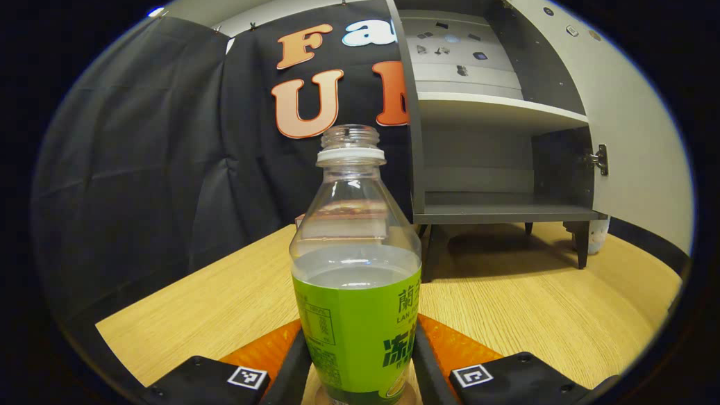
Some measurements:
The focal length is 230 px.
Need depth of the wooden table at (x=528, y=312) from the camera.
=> About 0.201 metres.
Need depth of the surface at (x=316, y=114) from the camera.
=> About 0.778 metres.
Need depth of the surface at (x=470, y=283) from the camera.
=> About 0.313 metres.
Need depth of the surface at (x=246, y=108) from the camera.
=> About 0.834 metres.
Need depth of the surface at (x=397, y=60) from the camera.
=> About 0.658 metres.
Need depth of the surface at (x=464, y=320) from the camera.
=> About 0.223 metres.
